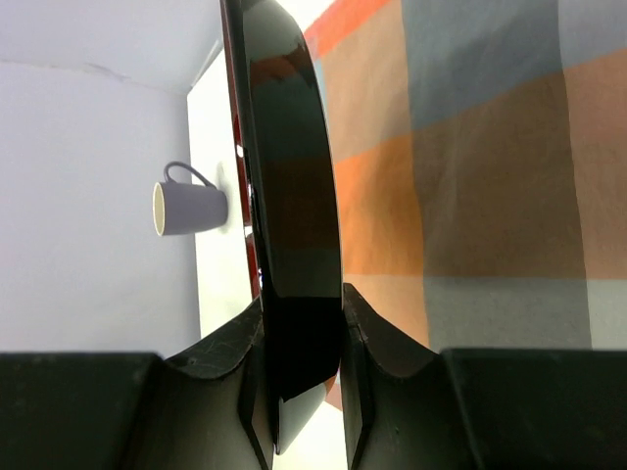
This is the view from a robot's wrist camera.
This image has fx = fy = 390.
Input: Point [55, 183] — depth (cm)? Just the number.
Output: 71.7
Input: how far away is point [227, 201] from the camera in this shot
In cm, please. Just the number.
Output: 62.0
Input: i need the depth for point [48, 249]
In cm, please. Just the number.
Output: 70.8
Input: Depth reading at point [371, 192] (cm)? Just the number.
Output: 31.9
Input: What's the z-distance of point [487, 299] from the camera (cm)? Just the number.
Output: 23.2
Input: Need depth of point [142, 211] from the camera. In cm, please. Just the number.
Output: 79.6
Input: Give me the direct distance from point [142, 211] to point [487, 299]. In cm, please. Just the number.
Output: 72.9
